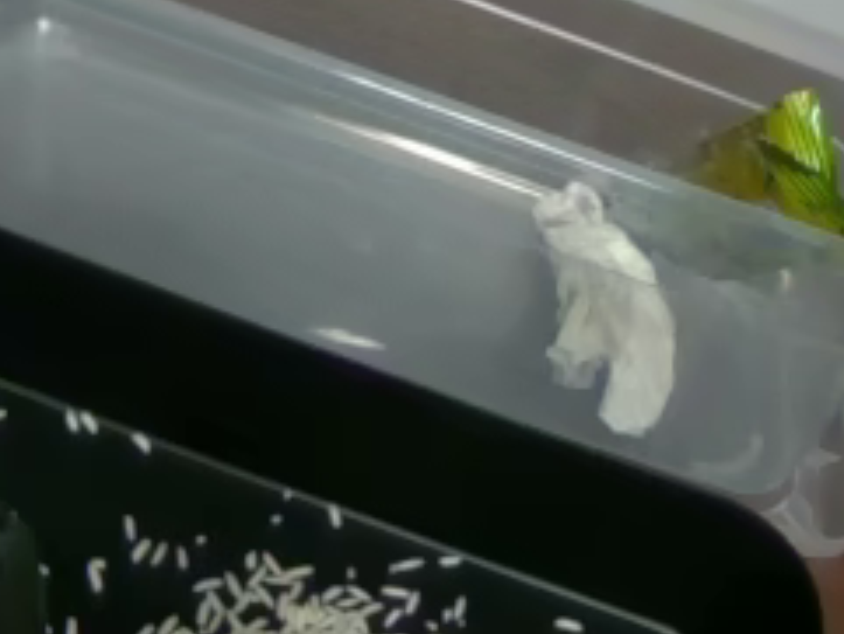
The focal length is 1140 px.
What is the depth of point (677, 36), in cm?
38.2
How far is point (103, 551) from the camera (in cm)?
25.5
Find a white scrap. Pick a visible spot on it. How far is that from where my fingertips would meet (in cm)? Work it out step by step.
Where the fingertips would meet: at (538, 556), depth ≈ 9.5 cm
White scrap: at (614, 309), depth ≈ 29.3 cm
Ahead = object depth - fingertip depth = 29.3 - 9.5 = 19.8 cm
Right of the fingertips ≈ 1.8 cm
Down from the fingertips ≈ 0.7 cm
Total distance = sqrt(ahead^2 + right^2 + down^2) = sqrt(19.8^2 + 1.8^2 + 0.7^2) = 19.9 cm
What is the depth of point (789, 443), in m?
0.320
